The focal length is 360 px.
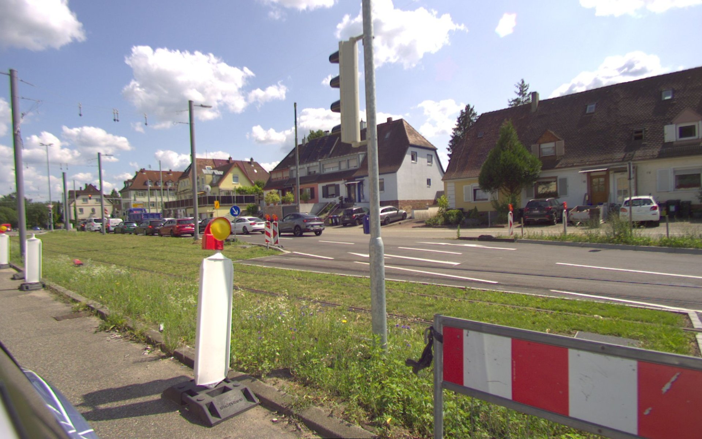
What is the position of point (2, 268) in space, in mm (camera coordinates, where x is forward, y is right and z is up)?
(13162, -12389, -1754)

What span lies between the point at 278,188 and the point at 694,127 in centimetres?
3985

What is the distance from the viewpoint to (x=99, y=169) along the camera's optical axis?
39219 millimetres

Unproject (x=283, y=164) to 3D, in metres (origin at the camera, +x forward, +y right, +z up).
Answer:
(51.84, -8.79, 7.41)

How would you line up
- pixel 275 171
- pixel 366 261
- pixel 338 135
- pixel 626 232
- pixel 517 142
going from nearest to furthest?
pixel 338 135 → pixel 366 261 → pixel 626 232 → pixel 517 142 → pixel 275 171

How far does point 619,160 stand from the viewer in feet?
75.6

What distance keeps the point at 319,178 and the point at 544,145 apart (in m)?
24.1

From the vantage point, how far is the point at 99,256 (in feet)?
57.6

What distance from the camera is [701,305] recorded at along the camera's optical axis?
5434 millimetres

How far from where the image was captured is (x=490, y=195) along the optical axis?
28989 mm

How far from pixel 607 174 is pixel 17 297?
96.2 feet

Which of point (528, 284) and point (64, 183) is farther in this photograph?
point (64, 183)

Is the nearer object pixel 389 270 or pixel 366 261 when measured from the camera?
pixel 389 270

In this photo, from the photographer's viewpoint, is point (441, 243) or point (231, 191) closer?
point (441, 243)

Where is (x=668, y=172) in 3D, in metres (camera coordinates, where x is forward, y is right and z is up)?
(21.69, 19.23, 2.67)

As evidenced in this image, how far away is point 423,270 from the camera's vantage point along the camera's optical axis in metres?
9.65

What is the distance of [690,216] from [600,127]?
7.88m

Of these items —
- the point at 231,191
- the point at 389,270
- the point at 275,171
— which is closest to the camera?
the point at 389,270

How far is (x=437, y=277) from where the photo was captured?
8564mm

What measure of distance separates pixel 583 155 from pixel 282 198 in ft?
98.9

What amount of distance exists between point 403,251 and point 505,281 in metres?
5.94

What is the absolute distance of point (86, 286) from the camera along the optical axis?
8.23 metres

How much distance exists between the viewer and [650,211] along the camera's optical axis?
18.0 m
